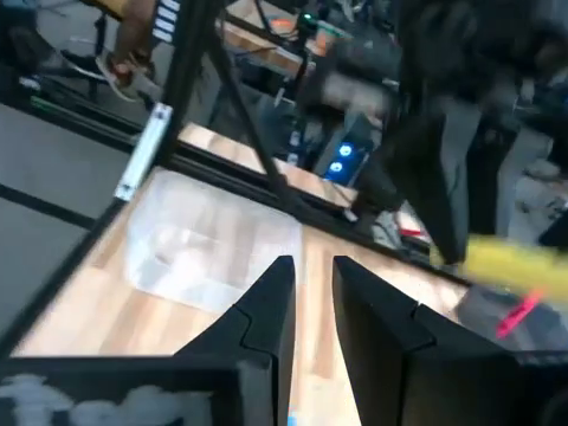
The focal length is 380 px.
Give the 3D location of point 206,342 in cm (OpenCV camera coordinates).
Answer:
(-1.2, 2.1, 6.2)

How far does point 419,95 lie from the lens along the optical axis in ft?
0.623

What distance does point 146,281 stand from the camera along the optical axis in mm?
435

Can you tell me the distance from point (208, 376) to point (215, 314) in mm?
441

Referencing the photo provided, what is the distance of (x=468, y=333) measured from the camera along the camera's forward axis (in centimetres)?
6.4

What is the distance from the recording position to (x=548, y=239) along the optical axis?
334.1 centimetres

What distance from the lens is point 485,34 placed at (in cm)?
20.0

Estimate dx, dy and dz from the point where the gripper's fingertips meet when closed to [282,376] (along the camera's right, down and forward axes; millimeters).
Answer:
(-11, 13, -38)

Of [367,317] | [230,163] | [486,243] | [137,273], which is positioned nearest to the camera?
[367,317]

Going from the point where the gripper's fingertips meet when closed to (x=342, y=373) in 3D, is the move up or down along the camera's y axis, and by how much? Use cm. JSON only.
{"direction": "down", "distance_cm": 17.6}

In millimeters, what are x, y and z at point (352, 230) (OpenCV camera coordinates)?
(120, 30, 682)

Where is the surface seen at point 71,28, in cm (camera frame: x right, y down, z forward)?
(-160.7, -139.2, 287.9)

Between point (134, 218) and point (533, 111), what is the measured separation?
0.463 m

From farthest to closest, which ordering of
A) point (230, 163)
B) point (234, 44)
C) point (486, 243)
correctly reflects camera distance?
point (234, 44) > point (230, 163) > point (486, 243)

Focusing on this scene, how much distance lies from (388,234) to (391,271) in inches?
2.82

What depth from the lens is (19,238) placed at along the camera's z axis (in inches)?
54.11

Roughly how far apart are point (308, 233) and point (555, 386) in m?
0.622

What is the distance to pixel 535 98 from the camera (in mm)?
214

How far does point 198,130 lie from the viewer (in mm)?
774

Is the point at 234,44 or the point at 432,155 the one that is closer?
the point at 432,155

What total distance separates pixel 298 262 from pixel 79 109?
444 mm

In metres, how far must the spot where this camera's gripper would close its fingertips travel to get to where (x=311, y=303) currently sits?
0.439

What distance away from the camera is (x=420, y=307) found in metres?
0.074

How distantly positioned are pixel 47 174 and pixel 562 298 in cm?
192.0

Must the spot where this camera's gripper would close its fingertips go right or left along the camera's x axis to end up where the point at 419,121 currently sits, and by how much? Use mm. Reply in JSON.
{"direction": "right", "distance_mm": 56}

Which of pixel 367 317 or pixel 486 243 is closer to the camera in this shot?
pixel 367 317

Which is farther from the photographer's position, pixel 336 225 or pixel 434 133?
pixel 336 225
